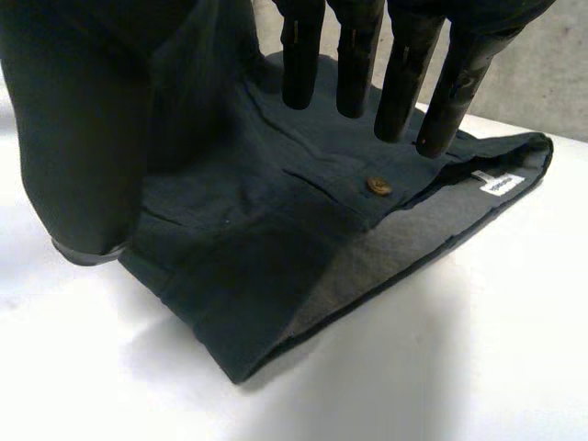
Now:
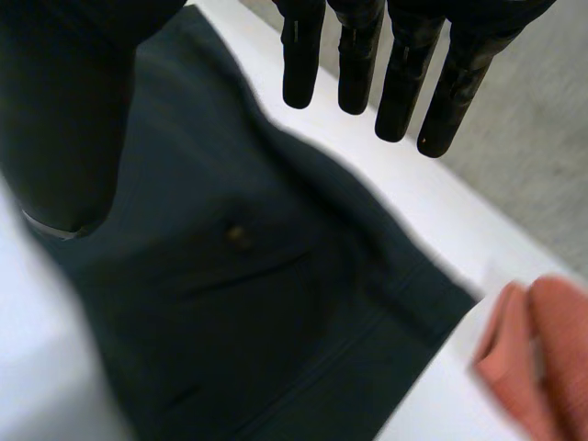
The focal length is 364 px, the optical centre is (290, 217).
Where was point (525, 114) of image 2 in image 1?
out of view
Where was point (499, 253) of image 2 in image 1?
out of view
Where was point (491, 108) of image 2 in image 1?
out of view
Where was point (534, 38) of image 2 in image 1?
out of view
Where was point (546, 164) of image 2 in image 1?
out of view
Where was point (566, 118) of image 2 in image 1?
out of view
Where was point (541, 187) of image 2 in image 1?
out of view
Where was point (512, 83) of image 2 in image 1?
out of view
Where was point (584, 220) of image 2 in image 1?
out of view
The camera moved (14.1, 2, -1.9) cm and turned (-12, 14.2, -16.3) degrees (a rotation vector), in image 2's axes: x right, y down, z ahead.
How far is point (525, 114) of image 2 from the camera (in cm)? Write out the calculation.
Match in image 1: out of view, so can't triangulate
Depth by eye ≈ 56.7 cm
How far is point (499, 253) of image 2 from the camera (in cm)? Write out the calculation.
Match in image 1: out of view, so can't triangulate
Depth by eye ≈ 48.7 cm
